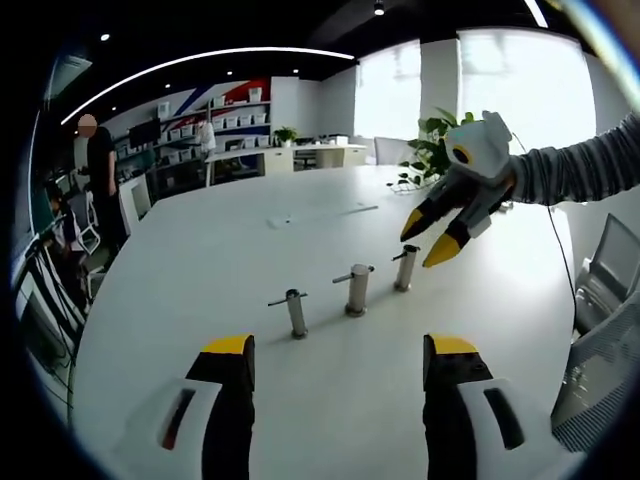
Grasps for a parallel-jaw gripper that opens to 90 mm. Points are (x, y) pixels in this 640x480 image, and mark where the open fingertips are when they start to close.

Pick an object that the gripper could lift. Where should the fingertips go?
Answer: [[338, 285], [376, 298]]

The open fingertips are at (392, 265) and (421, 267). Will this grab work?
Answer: Yes

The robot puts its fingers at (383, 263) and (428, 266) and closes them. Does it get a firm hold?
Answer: Yes

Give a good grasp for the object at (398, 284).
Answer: [[382, 264], [430, 270]]

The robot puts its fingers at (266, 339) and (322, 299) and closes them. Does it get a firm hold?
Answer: Yes

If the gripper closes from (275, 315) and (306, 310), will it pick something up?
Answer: No

